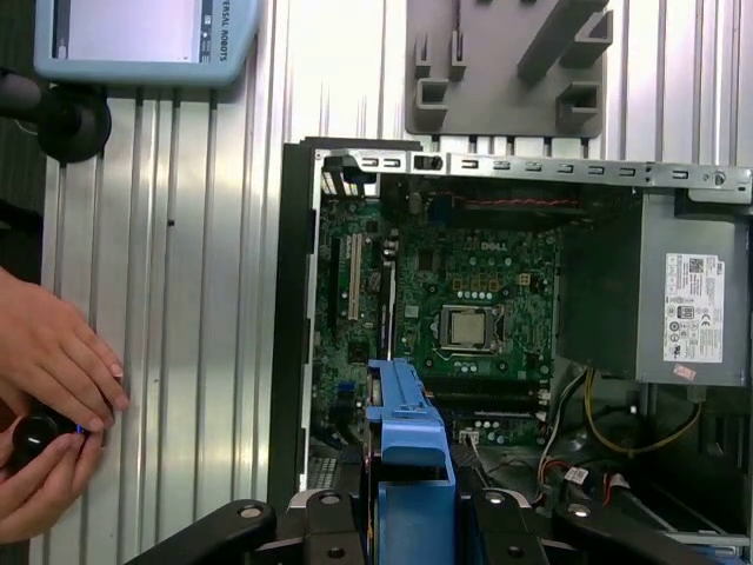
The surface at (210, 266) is 0.0 centimetres above the table.
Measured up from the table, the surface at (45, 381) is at 5.3 centimetres.
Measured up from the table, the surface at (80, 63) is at 3.4 centimetres.
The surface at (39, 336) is 4.5 centimetres above the table.
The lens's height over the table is 49.4 centimetres.
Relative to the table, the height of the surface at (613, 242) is 11.5 centimetres.
